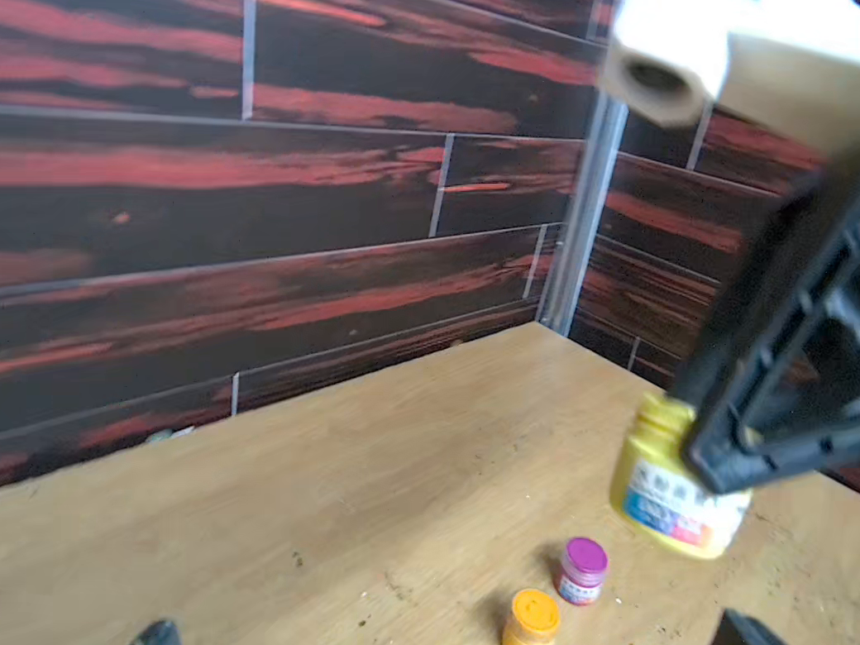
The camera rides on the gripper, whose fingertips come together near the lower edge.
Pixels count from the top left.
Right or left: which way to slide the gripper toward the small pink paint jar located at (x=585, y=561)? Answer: right
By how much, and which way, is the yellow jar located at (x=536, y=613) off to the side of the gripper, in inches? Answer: right: 2.3
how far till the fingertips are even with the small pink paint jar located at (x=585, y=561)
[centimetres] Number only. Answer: 22.5
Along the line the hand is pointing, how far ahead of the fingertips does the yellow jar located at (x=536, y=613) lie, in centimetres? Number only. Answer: 17.7
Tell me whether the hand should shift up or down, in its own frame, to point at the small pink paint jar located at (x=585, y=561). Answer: down
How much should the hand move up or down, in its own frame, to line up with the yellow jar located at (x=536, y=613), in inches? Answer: down: 8.8
